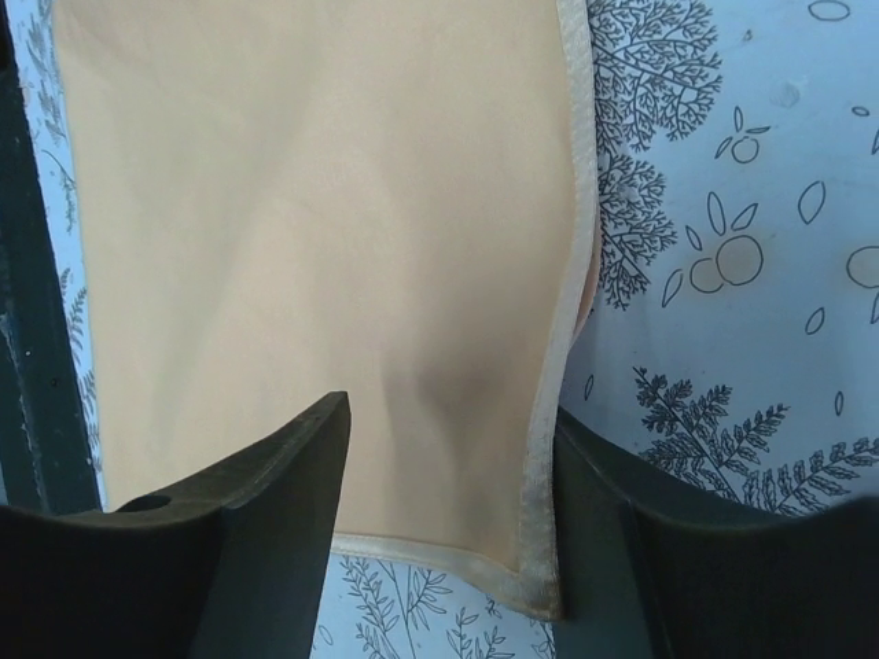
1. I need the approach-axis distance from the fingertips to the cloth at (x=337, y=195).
The along-axis distance from the fingertips to the cloth at (x=337, y=195) works out to 68 millimeters.
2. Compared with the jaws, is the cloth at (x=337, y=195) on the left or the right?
Horizontally, the cloth at (x=337, y=195) is offset from the gripper to the left.
